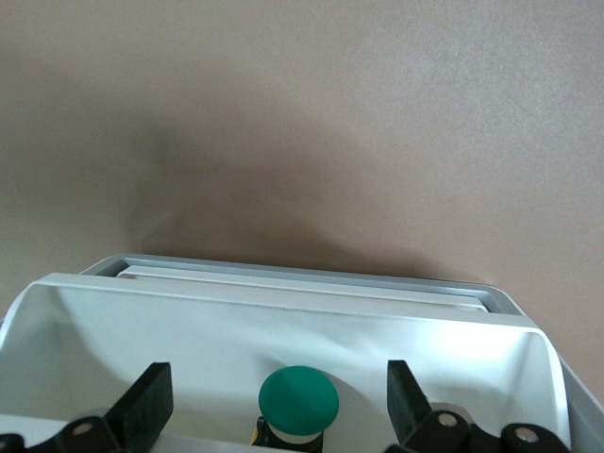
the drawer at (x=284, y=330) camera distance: 0.179 meters
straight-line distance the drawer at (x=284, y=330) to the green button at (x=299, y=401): 0.033 meters
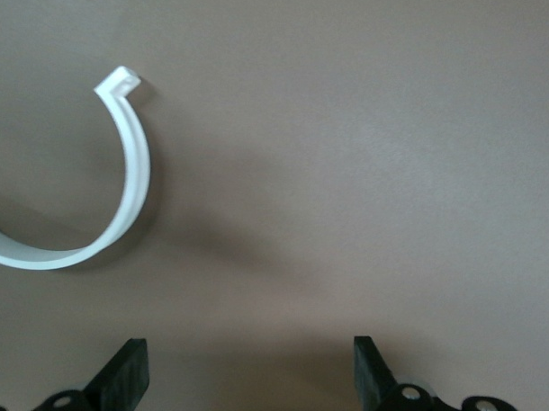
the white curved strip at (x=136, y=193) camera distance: 0.253 meters
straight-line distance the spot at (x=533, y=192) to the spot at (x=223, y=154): 0.240 meters
